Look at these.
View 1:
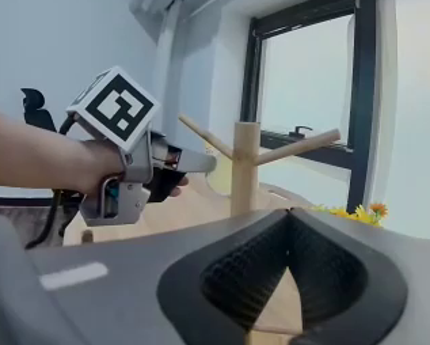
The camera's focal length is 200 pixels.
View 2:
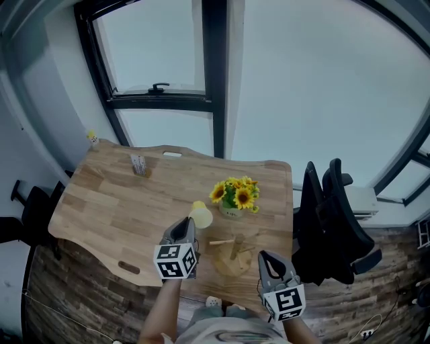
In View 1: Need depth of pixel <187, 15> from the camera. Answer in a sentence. Pixel <187, 15> sits about 1.596 m away.
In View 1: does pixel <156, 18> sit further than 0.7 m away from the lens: yes
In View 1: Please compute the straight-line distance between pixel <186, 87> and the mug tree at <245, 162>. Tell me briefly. 1.680 m or so.
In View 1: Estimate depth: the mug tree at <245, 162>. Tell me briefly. Roughly 0.160 m from the viewpoint.
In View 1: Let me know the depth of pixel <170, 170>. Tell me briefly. Maybe 0.292 m.
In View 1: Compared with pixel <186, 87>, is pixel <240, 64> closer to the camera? yes
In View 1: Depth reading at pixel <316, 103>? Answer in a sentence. It's roughly 0.958 m from the lens.
